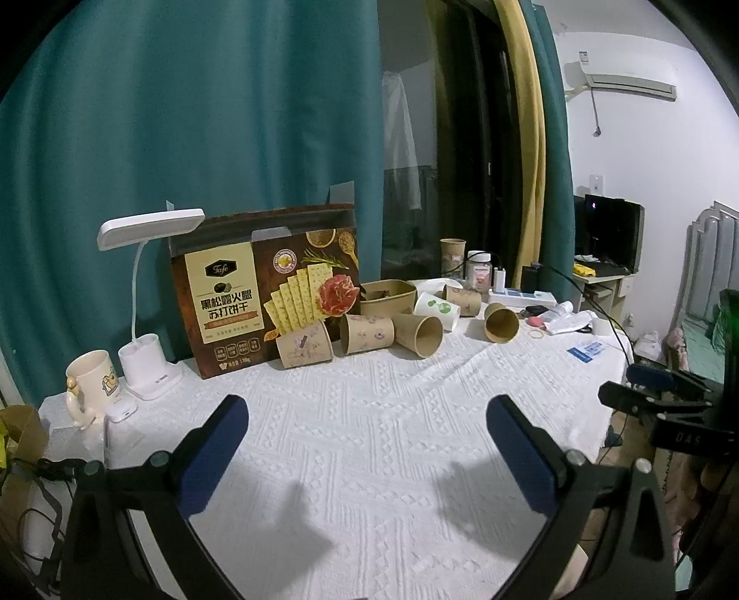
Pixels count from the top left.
Assess if the spot at pixel (x=490, y=541) is at a larger distance from the camera than the spot at pixel (x=485, y=162). True or false? -> false
Less than 230 millimetres from the camera: is that where the spot at pixel (x=245, y=178) is? True or false? -> false
Estimate the camera's range to the spot at pixel (x=554, y=140). (in mm) Digits only. -> 815
The spot at pixel (x=326, y=160) — depth? (in mm) Digits only. -> 536
The spot at pixel (x=232, y=265) is how far from the camera? (in mm) Digits only. -> 405
What's the range from the camera to the spot at pixel (x=505, y=537)? (in mm) Digits only. -> 177
what is distance between the spot at pixel (x=505, y=537) and the spot at pixel (x=245, y=178)
(in mm) Digits only. -> 661
